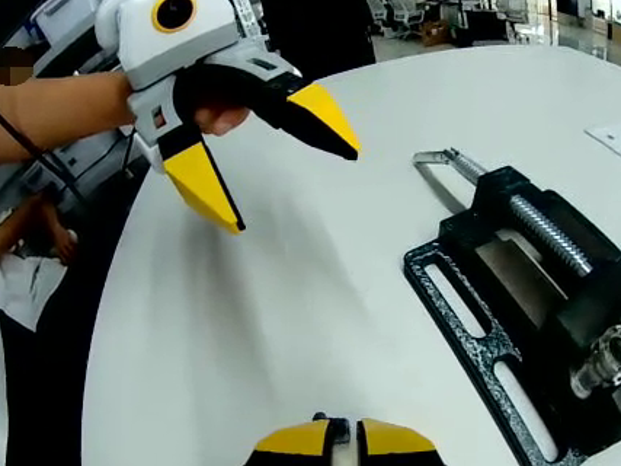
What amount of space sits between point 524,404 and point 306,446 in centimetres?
10.3

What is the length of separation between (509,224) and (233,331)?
0.179 metres

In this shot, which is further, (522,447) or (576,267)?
(576,267)

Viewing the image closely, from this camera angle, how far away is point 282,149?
35.9 cm

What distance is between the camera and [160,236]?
0.312 metres

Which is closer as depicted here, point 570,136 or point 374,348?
point 374,348

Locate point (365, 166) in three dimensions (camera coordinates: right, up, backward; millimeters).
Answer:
(50, 62, -275)

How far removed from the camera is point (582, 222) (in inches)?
5.86

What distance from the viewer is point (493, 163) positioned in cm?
22.8

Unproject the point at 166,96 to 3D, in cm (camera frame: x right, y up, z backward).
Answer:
(-8.8, 8.4, -15.9)

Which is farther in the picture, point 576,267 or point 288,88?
point 288,88

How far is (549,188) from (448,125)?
13.7cm

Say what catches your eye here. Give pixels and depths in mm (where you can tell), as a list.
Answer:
- small dark stopper [335, 423]
- black vise [514, 338]: 116 mm

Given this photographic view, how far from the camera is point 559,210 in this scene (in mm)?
141

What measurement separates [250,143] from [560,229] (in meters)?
0.377

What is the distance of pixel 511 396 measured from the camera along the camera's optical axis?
0.342 feet

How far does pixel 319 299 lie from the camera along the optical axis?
18.4 cm

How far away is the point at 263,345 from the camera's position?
0.564ft
